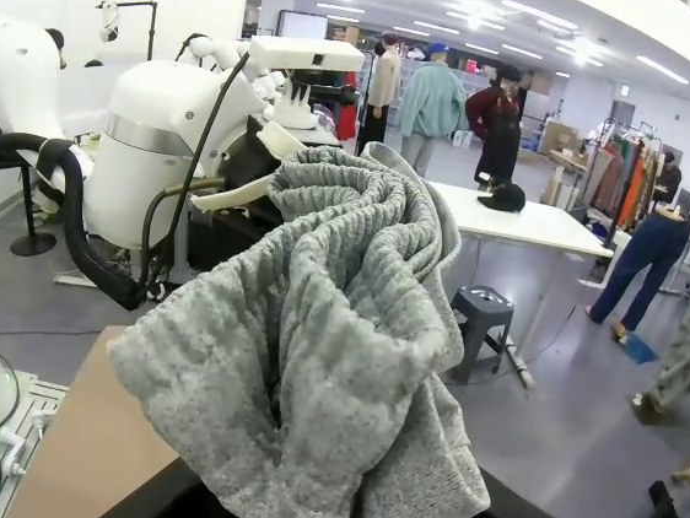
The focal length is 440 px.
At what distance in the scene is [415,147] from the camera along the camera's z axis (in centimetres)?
376.7

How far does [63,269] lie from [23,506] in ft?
8.295

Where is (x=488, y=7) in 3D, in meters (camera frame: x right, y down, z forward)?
(1.894, -3.311, 5.020)

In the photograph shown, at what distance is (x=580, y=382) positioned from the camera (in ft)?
7.662

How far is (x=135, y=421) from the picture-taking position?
640 millimetres

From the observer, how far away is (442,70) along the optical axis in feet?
11.520

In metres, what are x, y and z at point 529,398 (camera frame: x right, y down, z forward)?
(0.993, 0.733, 2.163)

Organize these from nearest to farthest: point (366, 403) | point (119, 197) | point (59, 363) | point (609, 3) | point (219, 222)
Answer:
point (366, 403), point (219, 222), point (119, 197), point (59, 363), point (609, 3)

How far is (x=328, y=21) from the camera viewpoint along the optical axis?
21.516 ft

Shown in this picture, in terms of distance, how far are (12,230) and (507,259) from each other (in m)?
4.225

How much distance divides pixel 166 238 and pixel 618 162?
4.870m

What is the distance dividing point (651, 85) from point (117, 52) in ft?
22.277

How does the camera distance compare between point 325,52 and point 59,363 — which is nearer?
point 325,52

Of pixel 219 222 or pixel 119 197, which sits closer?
pixel 219 222

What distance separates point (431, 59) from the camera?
11.496 ft

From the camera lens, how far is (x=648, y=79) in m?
4.971

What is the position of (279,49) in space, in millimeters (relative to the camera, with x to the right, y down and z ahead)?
(-40, -133, 259)

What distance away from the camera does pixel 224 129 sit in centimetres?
31.3

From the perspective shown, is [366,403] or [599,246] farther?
[599,246]

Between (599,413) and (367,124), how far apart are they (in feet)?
12.414

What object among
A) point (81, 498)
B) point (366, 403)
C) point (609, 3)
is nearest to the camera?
point (366, 403)

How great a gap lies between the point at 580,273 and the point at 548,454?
2525 millimetres

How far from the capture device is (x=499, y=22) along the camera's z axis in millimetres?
5359
